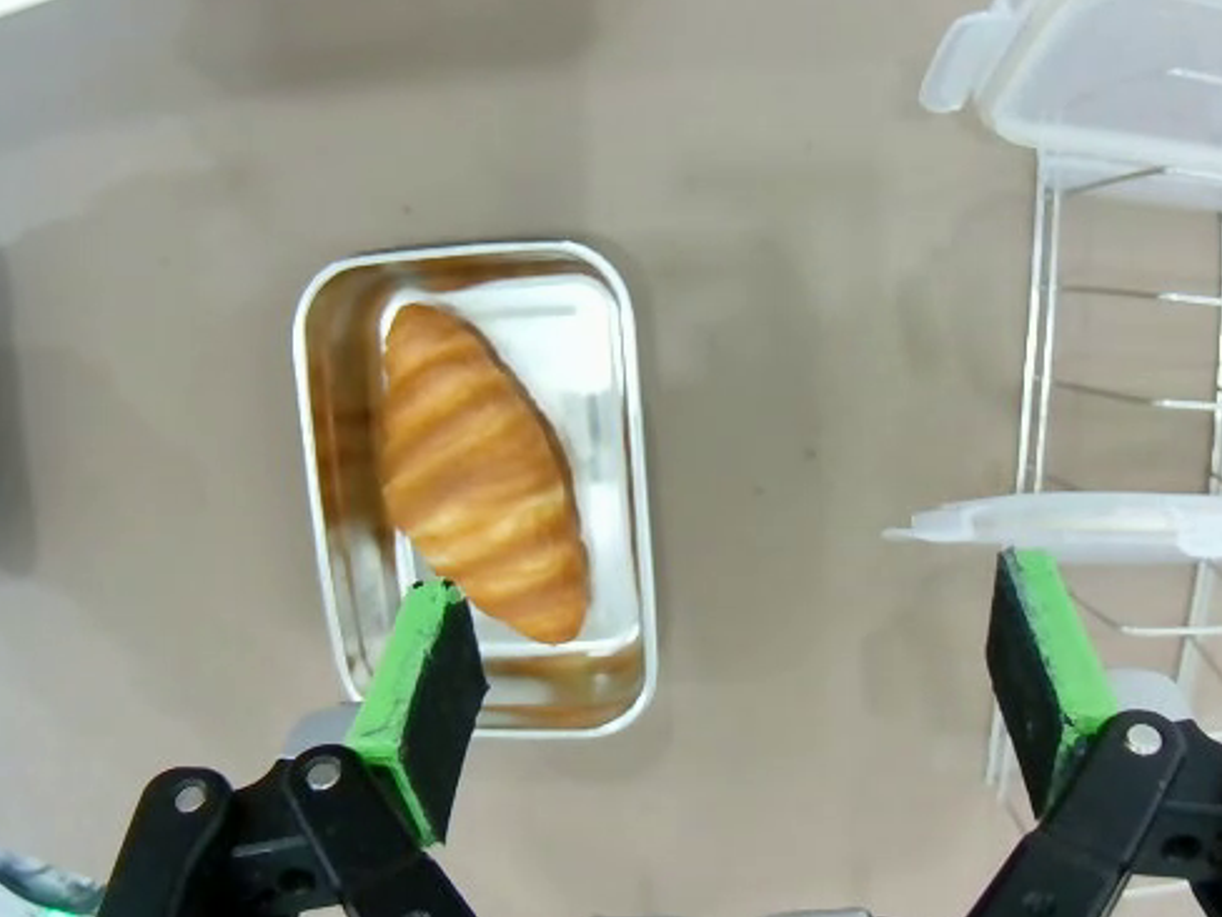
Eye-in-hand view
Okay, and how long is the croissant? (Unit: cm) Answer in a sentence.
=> The longest visible dimension of the croissant is 12.4 centimeters.
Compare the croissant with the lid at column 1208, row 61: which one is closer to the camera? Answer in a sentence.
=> Looking at the croissant and the lid at column 1208, row 61, what sits nearer the lens is the lid.
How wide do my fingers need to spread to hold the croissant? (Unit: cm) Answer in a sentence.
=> Side to side, the width of the croissant is about 7.1 centimeters.
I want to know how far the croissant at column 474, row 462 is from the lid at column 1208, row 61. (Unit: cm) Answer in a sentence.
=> The straight-line distance between the croissant at column 474, row 462 and the lid at column 1208, row 61 is 28.7 centimeters.
